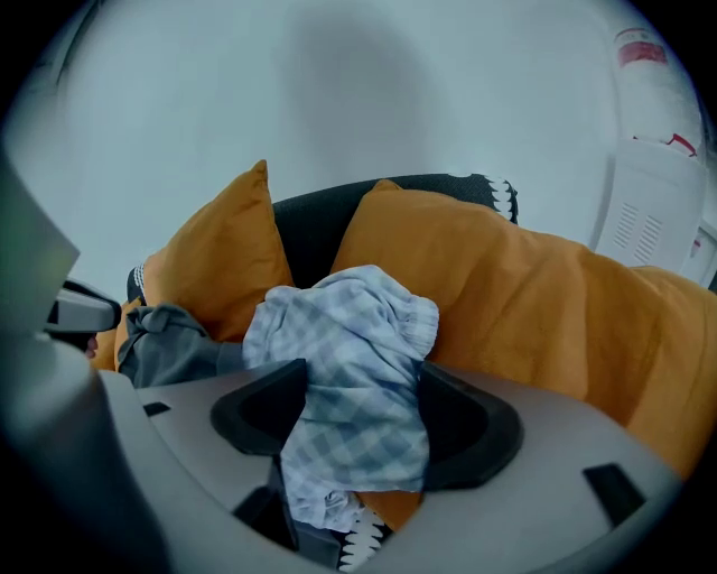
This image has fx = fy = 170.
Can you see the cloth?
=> yes
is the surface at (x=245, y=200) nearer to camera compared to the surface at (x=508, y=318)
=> no
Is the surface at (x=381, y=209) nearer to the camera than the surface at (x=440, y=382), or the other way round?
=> the surface at (x=440, y=382)
